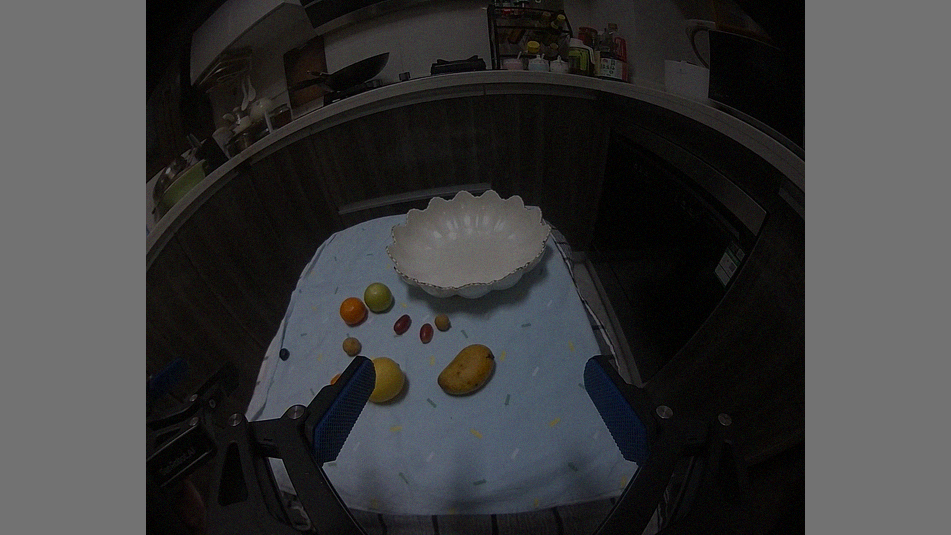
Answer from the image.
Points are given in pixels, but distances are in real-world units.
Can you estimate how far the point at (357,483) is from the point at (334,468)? 0.039 meters
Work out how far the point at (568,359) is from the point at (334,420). 0.302 meters
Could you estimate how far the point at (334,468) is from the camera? 0.219 meters
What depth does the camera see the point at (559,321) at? 0.354 meters
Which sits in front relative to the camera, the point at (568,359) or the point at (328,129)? the point at (568,359)
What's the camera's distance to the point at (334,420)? 0.068 meters
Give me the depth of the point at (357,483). 0.209 meters
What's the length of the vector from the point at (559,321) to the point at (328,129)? 0.862 meters
